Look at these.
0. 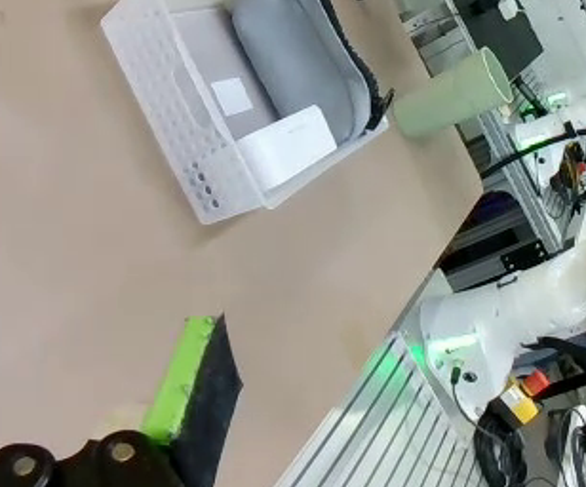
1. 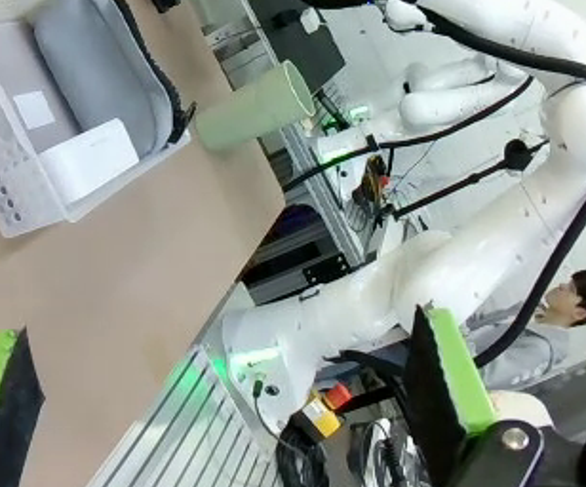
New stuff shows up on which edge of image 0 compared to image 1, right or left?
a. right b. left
b

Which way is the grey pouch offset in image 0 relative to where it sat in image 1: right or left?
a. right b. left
a

